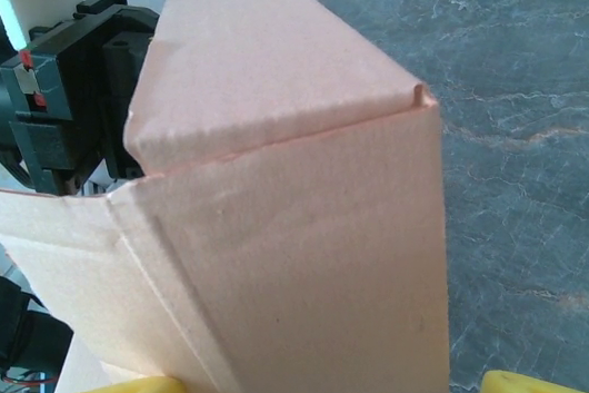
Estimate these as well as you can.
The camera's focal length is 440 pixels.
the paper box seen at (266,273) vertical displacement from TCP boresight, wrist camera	Up 1.3 in.
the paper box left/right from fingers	Left 0.4 in.
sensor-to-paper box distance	2.9 in.
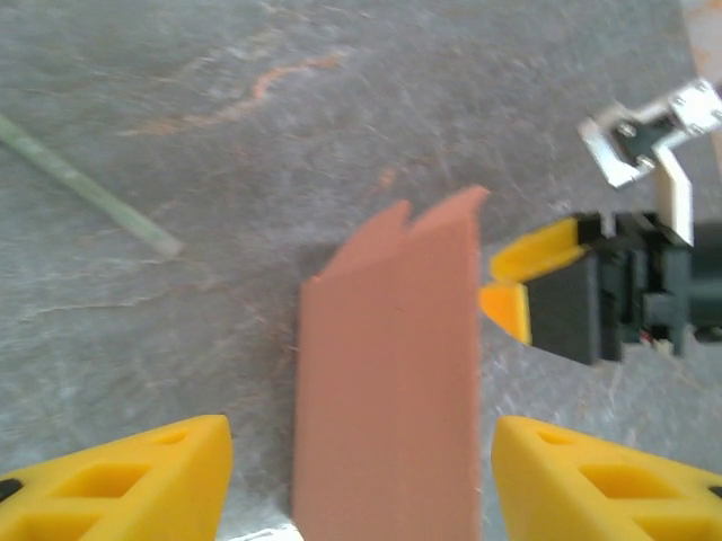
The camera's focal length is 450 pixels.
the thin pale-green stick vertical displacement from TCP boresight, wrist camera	Up 1.2 in.
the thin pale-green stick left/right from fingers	Left 7.3 in.
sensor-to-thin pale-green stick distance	9.4 in.
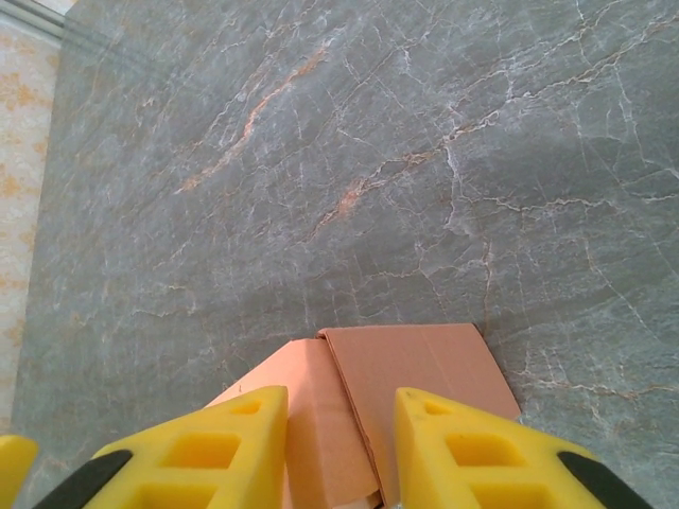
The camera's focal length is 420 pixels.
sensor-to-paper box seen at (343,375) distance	3.9 in.
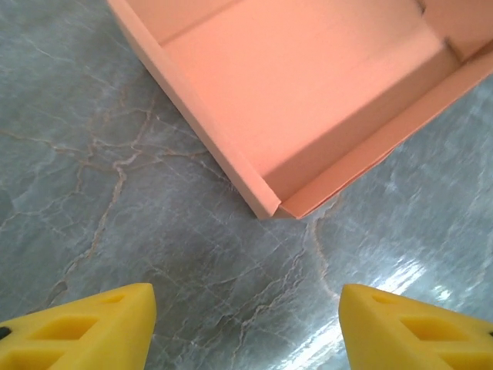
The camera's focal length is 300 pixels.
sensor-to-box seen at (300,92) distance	6.0 in.
